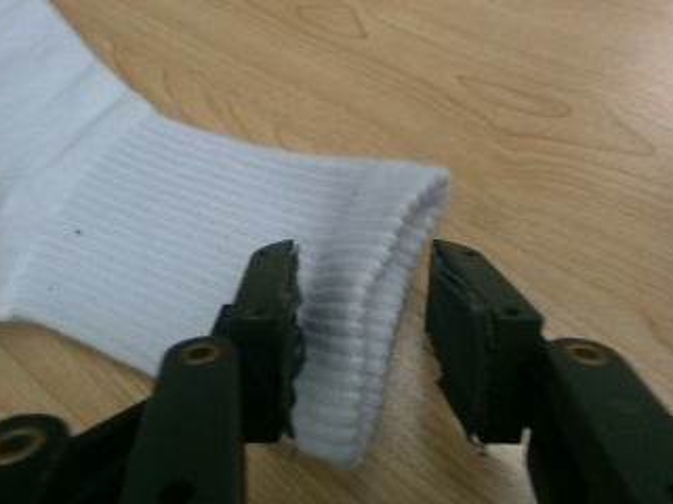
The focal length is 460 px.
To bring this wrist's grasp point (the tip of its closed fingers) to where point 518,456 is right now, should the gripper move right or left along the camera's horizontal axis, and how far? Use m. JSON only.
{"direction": "right", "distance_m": 0.036}

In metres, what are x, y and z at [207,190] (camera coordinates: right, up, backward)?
(-0.033, 0.016, -0.117)

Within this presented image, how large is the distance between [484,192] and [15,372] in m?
0.142

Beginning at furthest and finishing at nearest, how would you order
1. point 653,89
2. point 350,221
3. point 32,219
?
point 653,89 → point 32,219 → point 350,221

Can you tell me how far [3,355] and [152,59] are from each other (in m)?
0.115

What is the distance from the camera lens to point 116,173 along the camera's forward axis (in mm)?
126

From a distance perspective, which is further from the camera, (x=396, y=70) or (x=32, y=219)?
(x=396, y=70)

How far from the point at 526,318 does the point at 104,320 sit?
3.38 inches

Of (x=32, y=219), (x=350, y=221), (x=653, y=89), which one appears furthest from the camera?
(x=653, y=89)

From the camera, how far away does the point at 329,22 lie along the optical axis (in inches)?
6.71

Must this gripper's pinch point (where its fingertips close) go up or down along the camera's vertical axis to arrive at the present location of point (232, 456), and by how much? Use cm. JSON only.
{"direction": "down", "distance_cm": 1.6}

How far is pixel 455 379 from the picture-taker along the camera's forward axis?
0.272 feet

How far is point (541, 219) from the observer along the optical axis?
12.9 cm

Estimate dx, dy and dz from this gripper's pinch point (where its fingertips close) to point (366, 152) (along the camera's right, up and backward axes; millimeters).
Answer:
(4, 38, -31)

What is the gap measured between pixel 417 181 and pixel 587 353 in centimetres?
4.5

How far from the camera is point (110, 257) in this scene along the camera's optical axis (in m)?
0.107

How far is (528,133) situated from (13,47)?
0.187 metres

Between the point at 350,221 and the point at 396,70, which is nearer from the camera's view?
the point at 350,221

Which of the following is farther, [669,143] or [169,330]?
[669,143]

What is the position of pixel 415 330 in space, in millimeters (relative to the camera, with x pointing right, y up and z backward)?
(19, -19, -111)

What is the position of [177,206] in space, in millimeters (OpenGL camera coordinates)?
(-40, 11, -115)

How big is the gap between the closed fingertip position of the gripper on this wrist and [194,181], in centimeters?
5.0

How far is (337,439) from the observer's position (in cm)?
8.3

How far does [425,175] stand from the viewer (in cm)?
9.6

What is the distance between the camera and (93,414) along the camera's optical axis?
0.381 feet

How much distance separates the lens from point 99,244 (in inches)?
4.30

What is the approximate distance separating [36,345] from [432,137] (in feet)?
0.432
